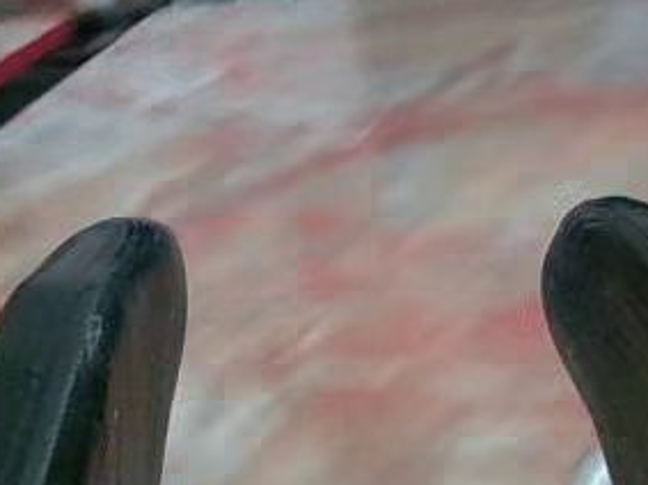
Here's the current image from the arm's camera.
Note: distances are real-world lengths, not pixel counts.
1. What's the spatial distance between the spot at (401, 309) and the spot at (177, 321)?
238 millimetres
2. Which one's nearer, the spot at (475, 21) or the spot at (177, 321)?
the spot at (177, 321)
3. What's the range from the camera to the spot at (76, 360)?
68 millimetres
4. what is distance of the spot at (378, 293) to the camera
351 millimetres
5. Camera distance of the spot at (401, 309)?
337 millimetres
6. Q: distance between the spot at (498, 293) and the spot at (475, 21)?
463 millimetres
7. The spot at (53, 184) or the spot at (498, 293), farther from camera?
the spot at (53, 184)
